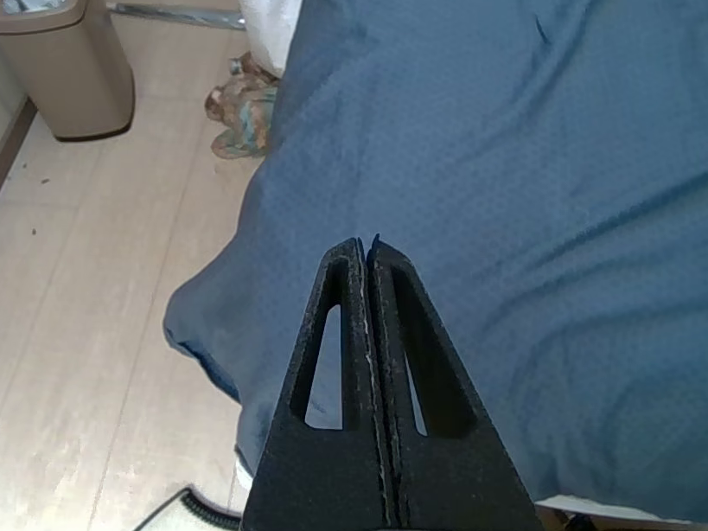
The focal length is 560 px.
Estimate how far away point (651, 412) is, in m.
0.374
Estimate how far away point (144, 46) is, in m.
1.485
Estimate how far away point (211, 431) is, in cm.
106.7
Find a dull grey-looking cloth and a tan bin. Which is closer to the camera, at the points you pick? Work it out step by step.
Dull grey-looking cloth: at (577, 121), depth ≈ 40.8 cm
Tan bin: at (61, 47), depth ≈ 111.9 cm
Compare the depths: 40.8 < 111.9
Closer to the camera: dull grey-looking cloth
